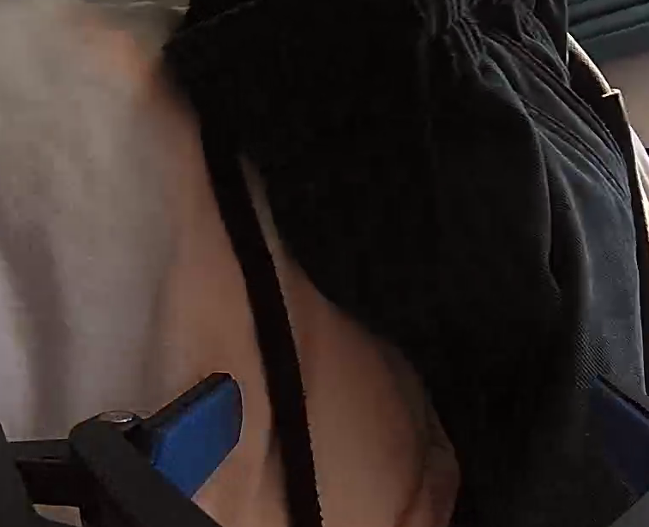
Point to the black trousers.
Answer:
(435, 166)

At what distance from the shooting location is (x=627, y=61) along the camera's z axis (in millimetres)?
1616

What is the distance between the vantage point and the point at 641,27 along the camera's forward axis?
1.472 meters

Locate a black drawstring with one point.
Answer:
(278,320)

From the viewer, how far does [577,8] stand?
156.7 centimetres

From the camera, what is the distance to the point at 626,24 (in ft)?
4.903

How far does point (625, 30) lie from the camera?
4.904ft
